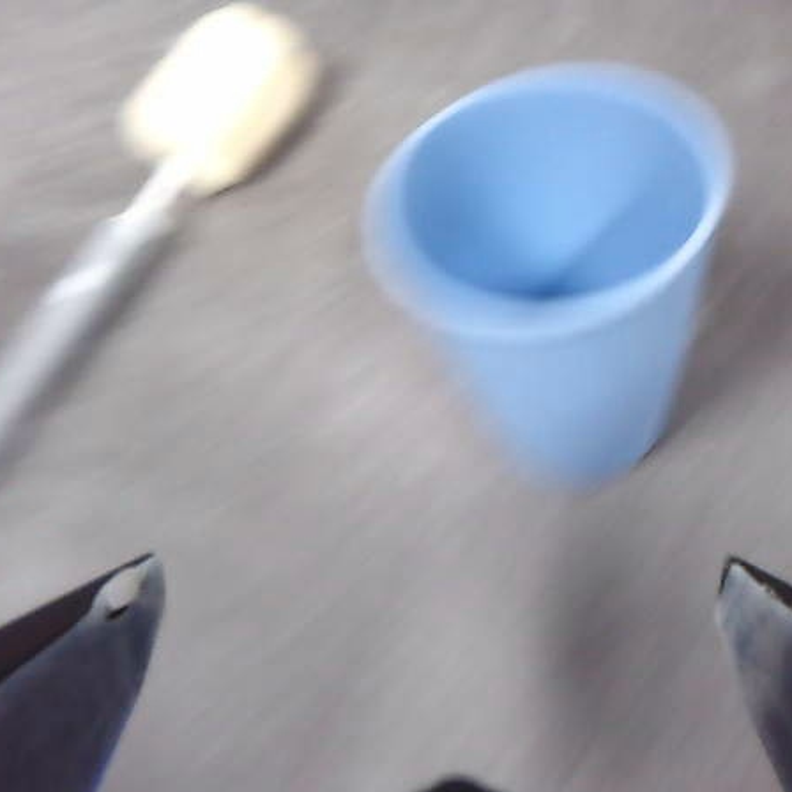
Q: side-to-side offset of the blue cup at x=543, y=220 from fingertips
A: 3.0 cm to the right
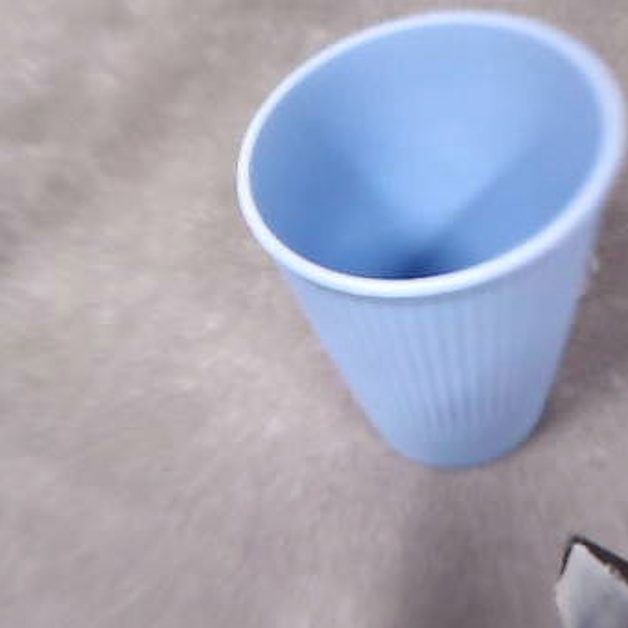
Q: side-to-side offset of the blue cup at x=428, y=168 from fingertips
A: 4.3 cm to the right
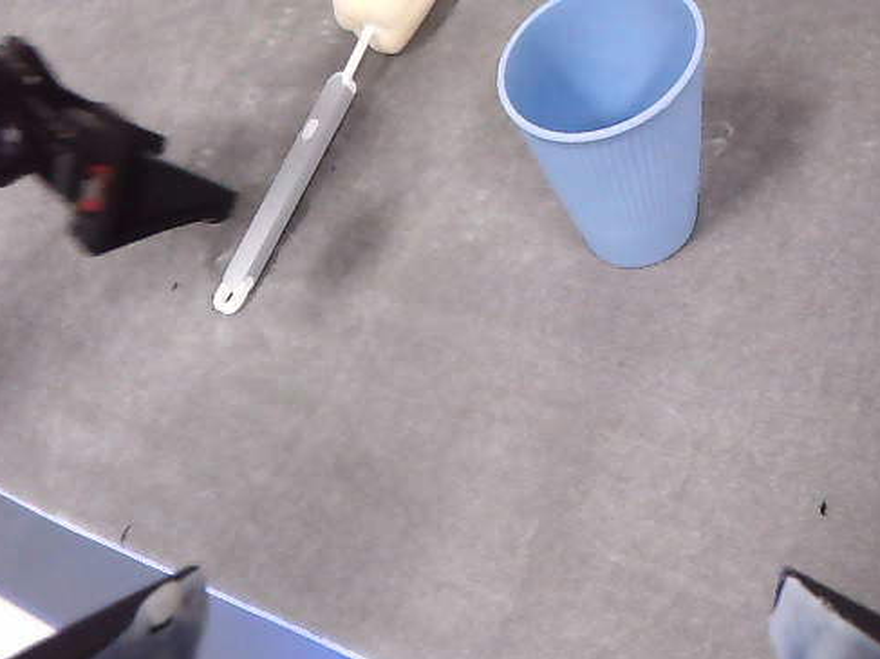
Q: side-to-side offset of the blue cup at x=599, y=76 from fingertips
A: 4.8 cm to the right
